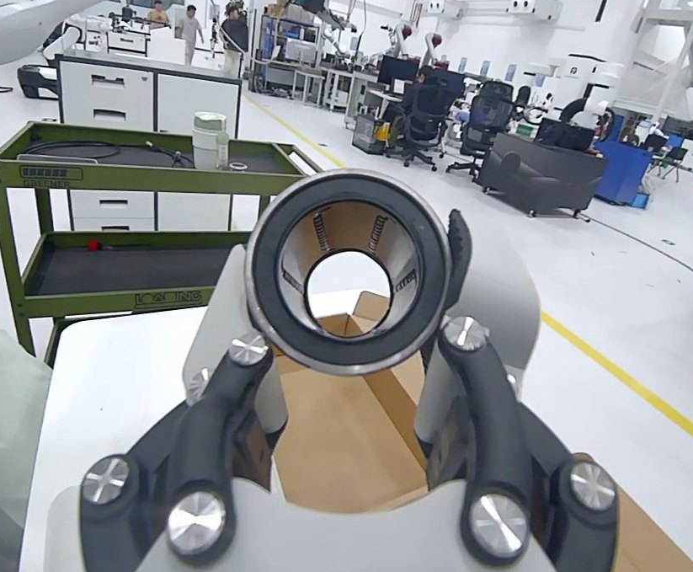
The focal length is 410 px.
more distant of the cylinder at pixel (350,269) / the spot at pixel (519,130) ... the spot at pixel (519,130)
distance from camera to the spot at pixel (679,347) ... 2.21 m
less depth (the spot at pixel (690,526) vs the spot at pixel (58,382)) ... the spot at pixel (58,382)
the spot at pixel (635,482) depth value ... 1.35 m
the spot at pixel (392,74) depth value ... 4.57 m
